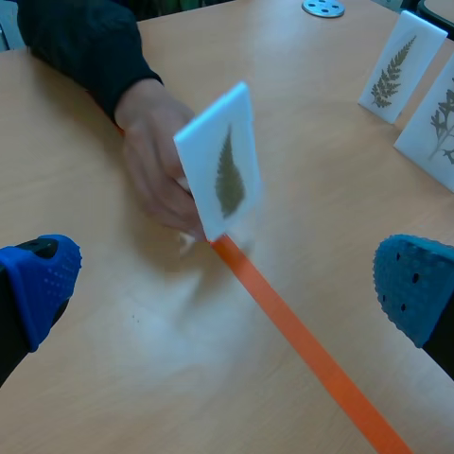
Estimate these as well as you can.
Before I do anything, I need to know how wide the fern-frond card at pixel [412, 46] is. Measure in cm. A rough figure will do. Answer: 5 centimeters
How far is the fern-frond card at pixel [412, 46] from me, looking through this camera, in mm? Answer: 410 millimeters
